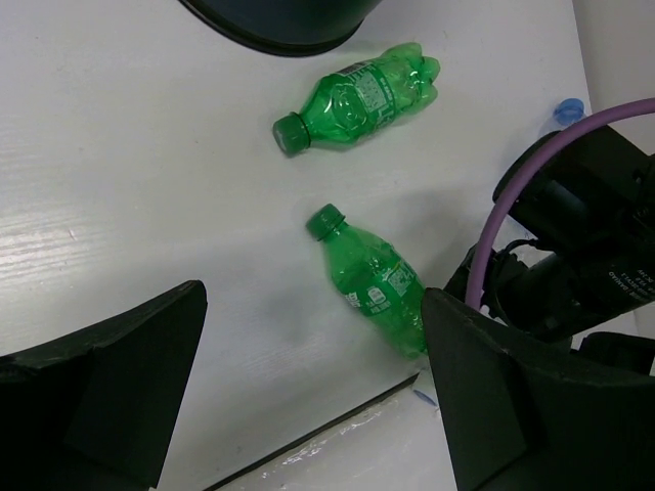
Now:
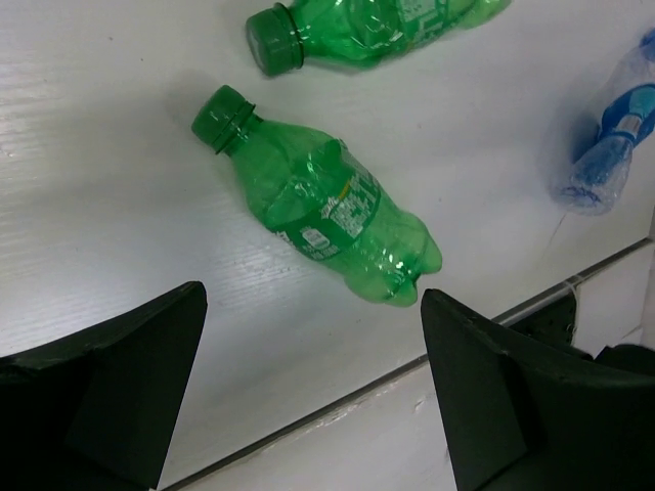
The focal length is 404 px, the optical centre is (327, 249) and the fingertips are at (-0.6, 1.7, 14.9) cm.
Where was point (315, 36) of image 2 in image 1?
[316, 128]
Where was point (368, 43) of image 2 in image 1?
[349, 127]
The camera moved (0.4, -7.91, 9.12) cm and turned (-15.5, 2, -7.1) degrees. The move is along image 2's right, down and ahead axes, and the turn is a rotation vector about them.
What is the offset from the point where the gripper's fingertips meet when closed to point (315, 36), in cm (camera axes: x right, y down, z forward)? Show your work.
Match in image 1: (316, 128)
Lens distortion: small
Corrected for the turn = (316, 128) rotated by (15.5, -2, 7.1) degrees = (324, -7)
Disparity in y = -7 - 36 = -43 px
Pixels from centre = -7 - 249 = -256 px
Depth = (focal length * move down - pixels from centre * move ahead) / disparity = (404 * (-7.91) - (-256) * 9.12) / (-43) = (-3195.64 - (-2334.72)) / (-43) = -860.92 / (-43) = 20.0 cm
Right of the camera = (x - centre x) * depth / focal length = (315 - 327) * 20.0 / 404 = -0.6 cm
Down from the camera = (y - centre y) * depth / focal length = (36 - 249) * 20.0 / 404 = -10.5 cm
Offset = (right, down, depth) - fingertips = (-0.6, -10.5, 20.0) - (-0.6, 1.7, 14.9) = (0.0, -12.2, 5.1) cm
Is that point where the fingertips would close? no
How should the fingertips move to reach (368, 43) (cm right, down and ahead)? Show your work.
Match in image 1: (349, 127)
Lens distortion: small
Corrected for the turn = (349, 127) rotated by (15.5, -2, 7.1) degrees = (361, -2)
Disparity in y = -2 - 43 = -45 px
Pixels from centre = -2 - 249 = -251 px
Depth = (focal length * move down - pixels from centre * move ahead) / disparity = (404 * (-7.91) - (-251) * 9.12) / (-45) = (-3195.64 - (-2289.12)) / (-45) = -906.52 / (-45) = 20.1 cm
Right of the camera = (x - centre x) * depth / focal length = (368 - 327) * 20.1 / 404 = 2.0 cm
Down from the camera = (y - centre y) * depth / focal length = (43 - 249) * 20.1 / 404 = -10.2 cm
Offset = (right, down, depth) - fingertips = (2.0, -10.2, 20.1) - (-0.6, 1.7, 14.9) = (2.6, -11.9, 5.2) cm
Is that point where the fingertips would close? no
